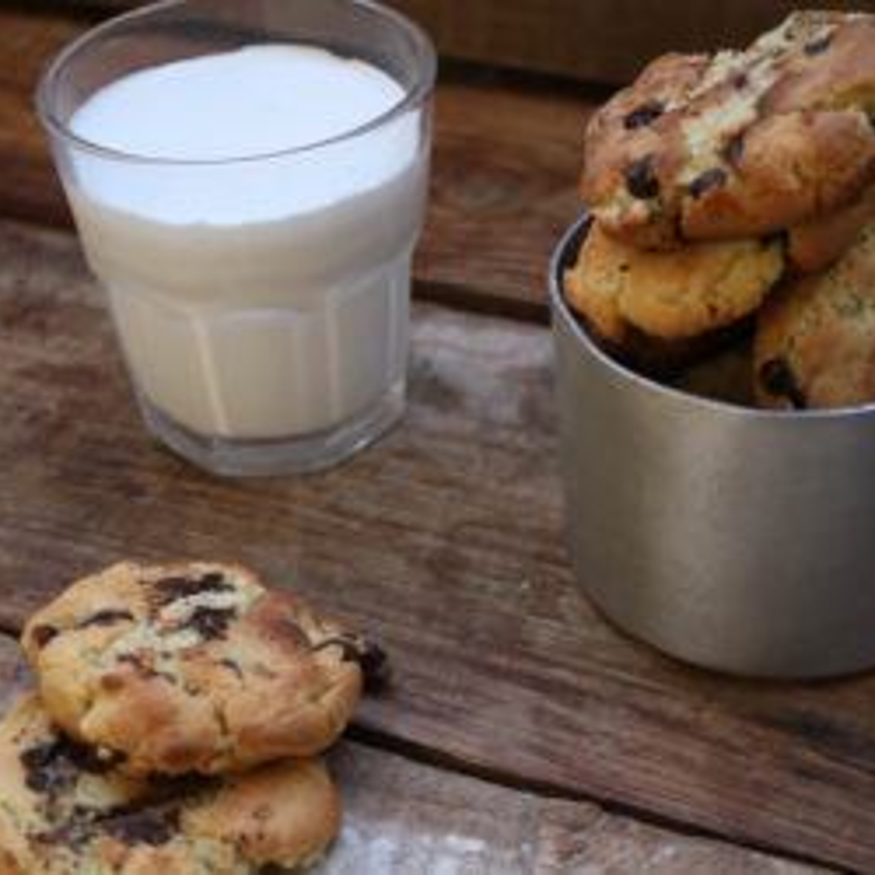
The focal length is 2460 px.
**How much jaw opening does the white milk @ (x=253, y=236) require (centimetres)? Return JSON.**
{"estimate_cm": 7}

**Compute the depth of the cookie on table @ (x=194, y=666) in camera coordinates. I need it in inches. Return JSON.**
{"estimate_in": 18}

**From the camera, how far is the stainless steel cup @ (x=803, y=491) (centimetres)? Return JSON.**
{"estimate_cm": 45}

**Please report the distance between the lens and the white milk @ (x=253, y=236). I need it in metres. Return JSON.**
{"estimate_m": 0.51}

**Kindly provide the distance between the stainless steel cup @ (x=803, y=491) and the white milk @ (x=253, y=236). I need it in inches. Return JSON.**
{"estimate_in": 5}

